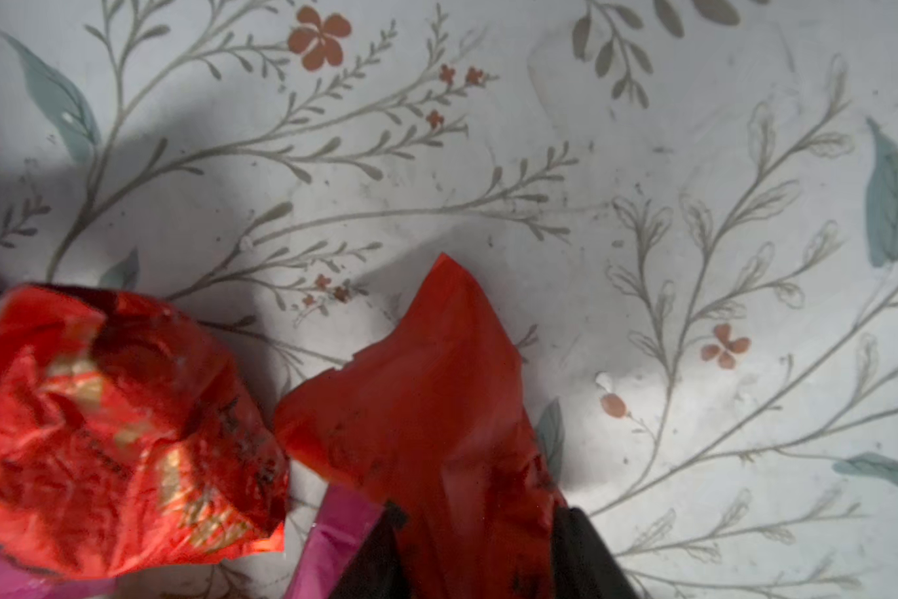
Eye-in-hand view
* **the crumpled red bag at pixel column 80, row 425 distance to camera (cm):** 8.7
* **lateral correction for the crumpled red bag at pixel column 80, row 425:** left
